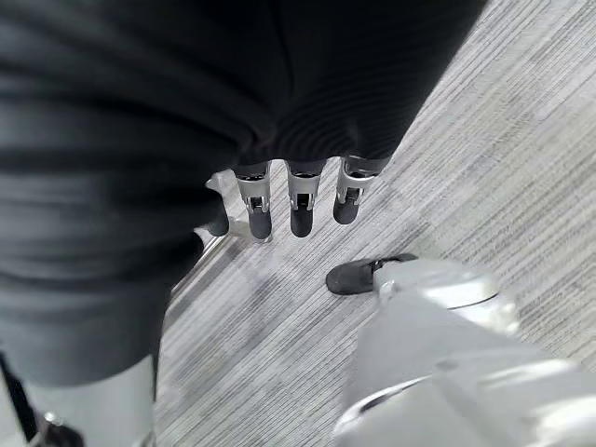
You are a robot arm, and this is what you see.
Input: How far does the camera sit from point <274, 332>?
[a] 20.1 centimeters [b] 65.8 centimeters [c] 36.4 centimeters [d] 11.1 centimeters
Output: b
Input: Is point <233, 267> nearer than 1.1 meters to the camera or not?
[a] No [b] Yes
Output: b
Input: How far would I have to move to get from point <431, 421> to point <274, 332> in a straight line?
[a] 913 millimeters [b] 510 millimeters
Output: b
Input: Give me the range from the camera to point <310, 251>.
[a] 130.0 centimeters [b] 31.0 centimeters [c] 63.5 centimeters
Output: c
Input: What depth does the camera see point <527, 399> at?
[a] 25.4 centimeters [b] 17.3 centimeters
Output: b
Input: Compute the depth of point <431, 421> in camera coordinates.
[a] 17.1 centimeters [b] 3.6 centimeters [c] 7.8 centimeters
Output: a
